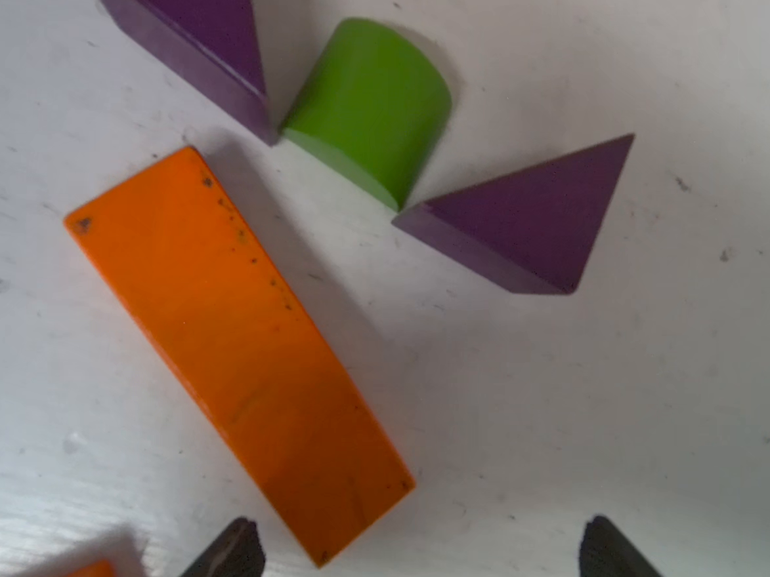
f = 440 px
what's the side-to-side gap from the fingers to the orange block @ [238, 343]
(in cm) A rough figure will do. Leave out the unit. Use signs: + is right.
-4
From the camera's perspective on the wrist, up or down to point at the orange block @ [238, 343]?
up
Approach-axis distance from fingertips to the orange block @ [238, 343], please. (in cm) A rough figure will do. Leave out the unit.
2
